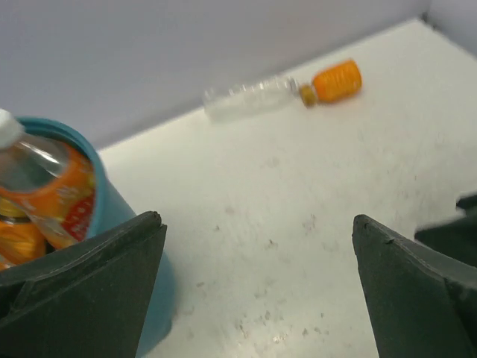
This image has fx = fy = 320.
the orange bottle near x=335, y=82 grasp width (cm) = 6.2
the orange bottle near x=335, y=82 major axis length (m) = 0.118
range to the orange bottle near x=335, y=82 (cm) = 62.0
